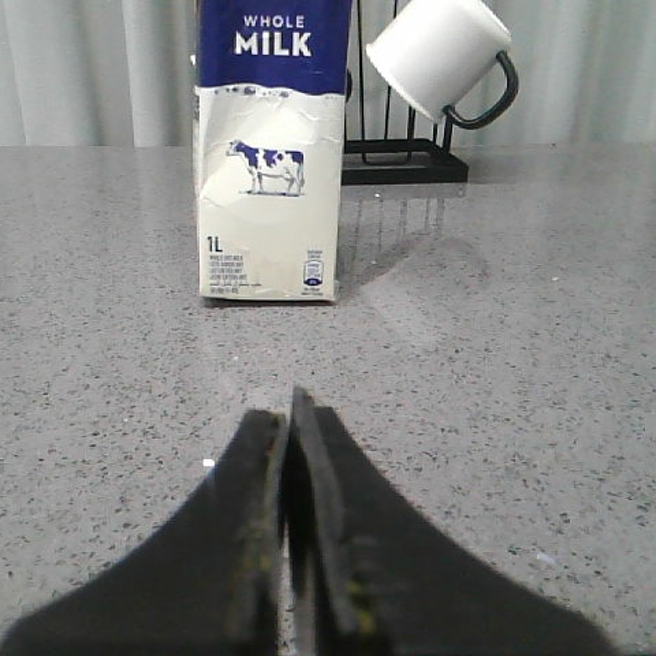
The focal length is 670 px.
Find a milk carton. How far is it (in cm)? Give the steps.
Location: (272, 55)
Edge pixels: (195, 146), (340, 151)
Size in pixels = √((340 - 195)² + (151 - 146)²) = 145 px
Physical size ≈ 7.1 cm
Distance = focal length × physical size / size in pixels = 670 × 7.1 / 145 = 32.8 cm
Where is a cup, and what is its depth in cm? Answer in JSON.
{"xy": [439, 47], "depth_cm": 52.7}
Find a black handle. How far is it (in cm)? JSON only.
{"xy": [469, 123], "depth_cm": 56.1}
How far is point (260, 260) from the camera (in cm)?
35.1
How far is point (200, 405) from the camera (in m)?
0.278
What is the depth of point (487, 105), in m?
0.761
